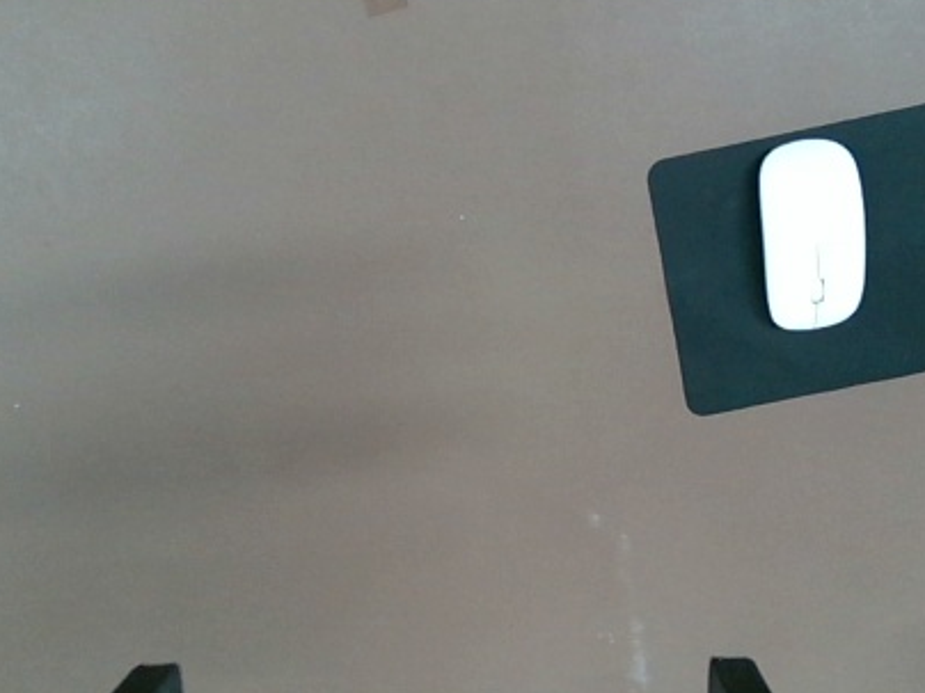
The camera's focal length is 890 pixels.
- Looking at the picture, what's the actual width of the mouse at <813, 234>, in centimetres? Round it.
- Approx. 6 centimetres.
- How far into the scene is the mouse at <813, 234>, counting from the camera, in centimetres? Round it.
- Approx. 52 centimetres.
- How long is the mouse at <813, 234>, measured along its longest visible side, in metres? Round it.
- Approx. 0.11 metres.
